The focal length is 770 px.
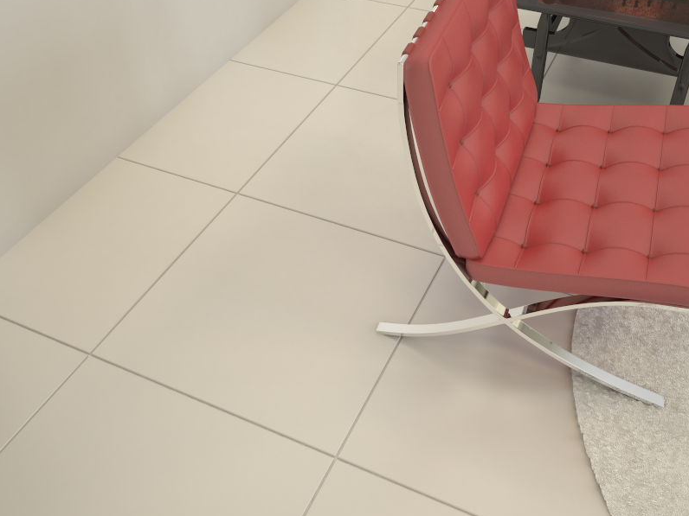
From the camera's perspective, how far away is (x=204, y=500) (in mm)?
1682

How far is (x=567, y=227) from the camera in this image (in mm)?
1738

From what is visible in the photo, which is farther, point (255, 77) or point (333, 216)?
point (255, 77)

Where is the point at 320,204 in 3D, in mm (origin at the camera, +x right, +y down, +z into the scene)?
(-73, -166, 2364)

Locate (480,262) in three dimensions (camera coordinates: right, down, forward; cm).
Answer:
(30, 1, 170)

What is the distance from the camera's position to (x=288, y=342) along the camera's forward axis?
1980 millimetres

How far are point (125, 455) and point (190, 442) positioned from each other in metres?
0.15

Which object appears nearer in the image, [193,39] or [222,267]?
[222,267]

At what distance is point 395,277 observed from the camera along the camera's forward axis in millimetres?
2132

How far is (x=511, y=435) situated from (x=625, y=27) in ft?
4.30

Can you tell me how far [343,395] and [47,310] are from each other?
0.85 metres

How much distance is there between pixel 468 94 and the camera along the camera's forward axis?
5.18ft

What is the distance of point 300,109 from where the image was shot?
2.75 metres

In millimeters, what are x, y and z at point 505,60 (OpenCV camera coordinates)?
(395, -488, 1851)

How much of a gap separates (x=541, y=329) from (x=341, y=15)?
1849mm

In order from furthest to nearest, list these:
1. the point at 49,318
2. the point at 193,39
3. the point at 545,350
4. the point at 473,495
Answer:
the point at 193,39 → the point at 49,318 → the point at 545,350 → the point at 473,495

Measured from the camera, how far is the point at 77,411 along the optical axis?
1855 millimetres

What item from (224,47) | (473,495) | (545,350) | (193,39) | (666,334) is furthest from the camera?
(224,47)

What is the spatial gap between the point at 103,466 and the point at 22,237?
2.85 feet

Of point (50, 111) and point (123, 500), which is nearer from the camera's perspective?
point (123, 500)

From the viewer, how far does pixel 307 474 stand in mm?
1716

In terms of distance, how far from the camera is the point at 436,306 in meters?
2.05

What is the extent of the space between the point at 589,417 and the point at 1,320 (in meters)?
1.52
